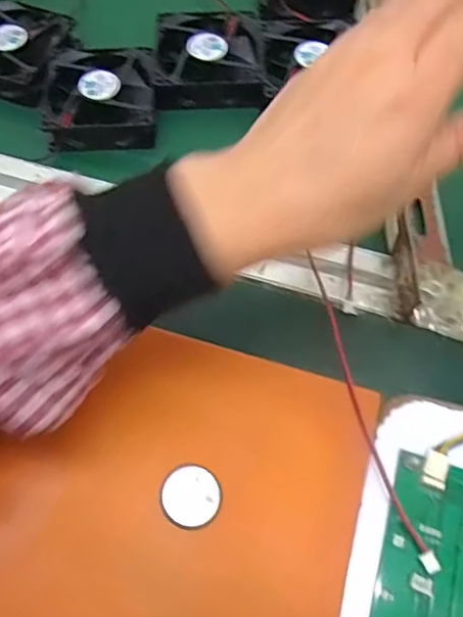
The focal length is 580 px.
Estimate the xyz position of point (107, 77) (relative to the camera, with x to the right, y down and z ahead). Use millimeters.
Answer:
(-90, -169, 412)

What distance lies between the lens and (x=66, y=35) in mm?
444

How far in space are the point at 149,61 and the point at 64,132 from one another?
0.087 m

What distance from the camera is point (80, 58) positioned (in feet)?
1.416

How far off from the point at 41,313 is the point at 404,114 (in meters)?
0.159

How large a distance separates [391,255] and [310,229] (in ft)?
0.520

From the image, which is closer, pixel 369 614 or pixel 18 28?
pixel 369 614

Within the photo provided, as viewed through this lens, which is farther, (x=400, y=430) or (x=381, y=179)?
(x=400, y=430)

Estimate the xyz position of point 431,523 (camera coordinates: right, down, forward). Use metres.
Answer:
(0.096, 0.103, 0.293)

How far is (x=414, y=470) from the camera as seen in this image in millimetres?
299

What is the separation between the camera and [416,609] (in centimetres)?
27.9

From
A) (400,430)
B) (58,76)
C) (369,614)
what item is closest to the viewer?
(369,614)

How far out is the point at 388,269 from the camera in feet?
1.224

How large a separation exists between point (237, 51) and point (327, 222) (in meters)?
0.267

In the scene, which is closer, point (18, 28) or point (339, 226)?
point (339, 226)

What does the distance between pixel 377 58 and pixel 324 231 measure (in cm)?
7.1

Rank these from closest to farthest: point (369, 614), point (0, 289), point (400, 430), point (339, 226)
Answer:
point (0, 289) → point (339, 226) → point (369, 614) → point (400, 430)

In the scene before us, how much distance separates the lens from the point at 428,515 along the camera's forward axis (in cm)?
29.4

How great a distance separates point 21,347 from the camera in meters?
0.214

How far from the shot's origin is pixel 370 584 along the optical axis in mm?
283

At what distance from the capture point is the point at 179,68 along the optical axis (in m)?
0.419

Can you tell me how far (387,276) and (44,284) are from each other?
0.228 metres

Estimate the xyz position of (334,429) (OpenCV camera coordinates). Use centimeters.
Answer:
(5.4, 6.3, 31.2)
